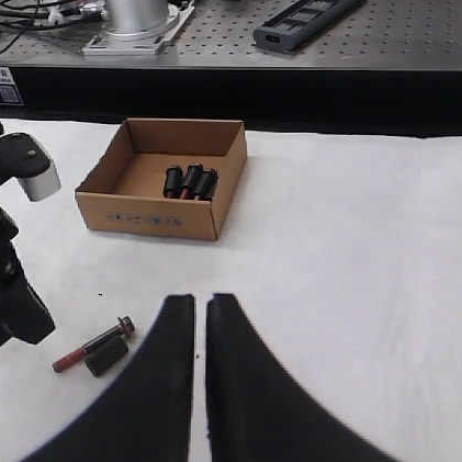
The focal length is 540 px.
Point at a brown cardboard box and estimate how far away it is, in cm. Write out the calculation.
Location: (145, 217)
Edge pixels: (92, 170), (238, 182)
Size in pixels = √((238 - 92)² + (182 - 170)²) = 146 px
Real size ≈ 16.0 cm
Depth = focal length × real size / size in pixels = 540 × 16.0 / 146 = 59.2 cm
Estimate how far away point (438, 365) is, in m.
0.395
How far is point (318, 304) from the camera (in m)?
0.454
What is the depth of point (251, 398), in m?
0.078
